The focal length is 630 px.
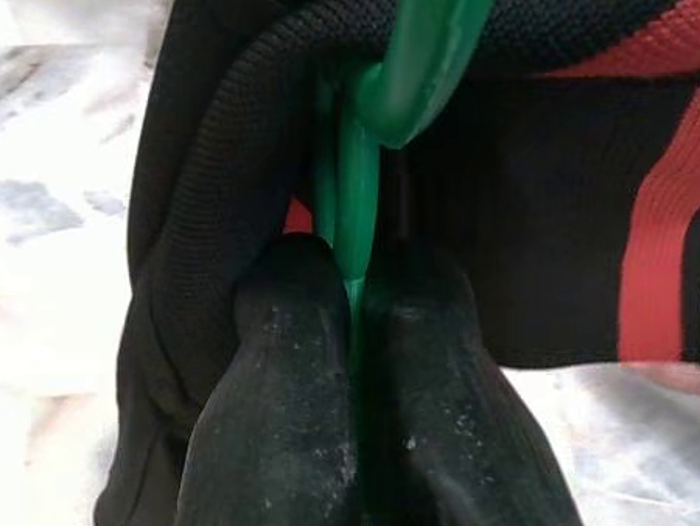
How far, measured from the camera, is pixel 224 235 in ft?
0.290

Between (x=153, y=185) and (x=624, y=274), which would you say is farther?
(x=624, y=274)

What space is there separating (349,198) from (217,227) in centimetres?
1.9

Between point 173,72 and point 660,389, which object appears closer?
point 173,72

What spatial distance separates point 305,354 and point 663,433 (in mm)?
916

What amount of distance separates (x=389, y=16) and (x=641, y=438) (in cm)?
90.4

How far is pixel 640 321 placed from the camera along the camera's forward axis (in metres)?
0.152

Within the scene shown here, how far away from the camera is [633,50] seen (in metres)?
0.066

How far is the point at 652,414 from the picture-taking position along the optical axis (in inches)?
34.11

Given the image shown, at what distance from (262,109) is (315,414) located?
38 mm

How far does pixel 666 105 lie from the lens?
0.098 meters

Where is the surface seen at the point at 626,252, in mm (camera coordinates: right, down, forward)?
(54, -2, 128)

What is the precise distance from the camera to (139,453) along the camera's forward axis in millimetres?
147

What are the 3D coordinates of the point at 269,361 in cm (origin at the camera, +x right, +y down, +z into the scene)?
(-0.8, 1.0, 6.3)

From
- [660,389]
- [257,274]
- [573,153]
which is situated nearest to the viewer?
[257,274]

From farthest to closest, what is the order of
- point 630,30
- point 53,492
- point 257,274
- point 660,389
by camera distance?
point 660,389 > point 53,492 > point 257,274 > point 630,30

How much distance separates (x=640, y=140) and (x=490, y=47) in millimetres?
53

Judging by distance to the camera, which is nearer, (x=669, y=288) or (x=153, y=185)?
(x=153, y=185)

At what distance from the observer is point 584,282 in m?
0.135

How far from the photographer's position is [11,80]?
3.325ft

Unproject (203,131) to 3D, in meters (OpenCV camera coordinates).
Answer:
(-0.020, -0.017, 0.081)

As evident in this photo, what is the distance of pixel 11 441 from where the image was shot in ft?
2.420

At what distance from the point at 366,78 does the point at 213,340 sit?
49 mm
